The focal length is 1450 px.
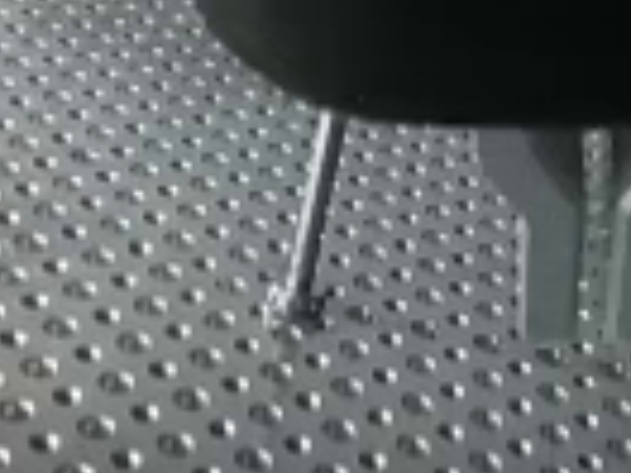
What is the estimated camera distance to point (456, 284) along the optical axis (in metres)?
0.47

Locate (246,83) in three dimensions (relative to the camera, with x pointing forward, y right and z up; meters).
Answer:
(0.578, -0.027, 0.060)

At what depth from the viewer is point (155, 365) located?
402mm

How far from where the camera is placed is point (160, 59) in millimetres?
580

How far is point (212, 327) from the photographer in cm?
42.8

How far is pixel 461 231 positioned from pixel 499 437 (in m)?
0.12

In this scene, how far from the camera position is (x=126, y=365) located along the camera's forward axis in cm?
39.9

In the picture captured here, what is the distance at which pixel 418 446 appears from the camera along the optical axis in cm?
39.2

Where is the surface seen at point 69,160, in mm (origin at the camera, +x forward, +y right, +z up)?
(494, -81, 25)

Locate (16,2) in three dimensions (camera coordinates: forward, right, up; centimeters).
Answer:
(60.3, -11.9, 9.4)

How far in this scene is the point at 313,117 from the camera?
560 mm

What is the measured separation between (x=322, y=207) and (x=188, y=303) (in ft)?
0.17

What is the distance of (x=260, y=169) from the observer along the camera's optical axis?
51.4cm

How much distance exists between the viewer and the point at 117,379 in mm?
395
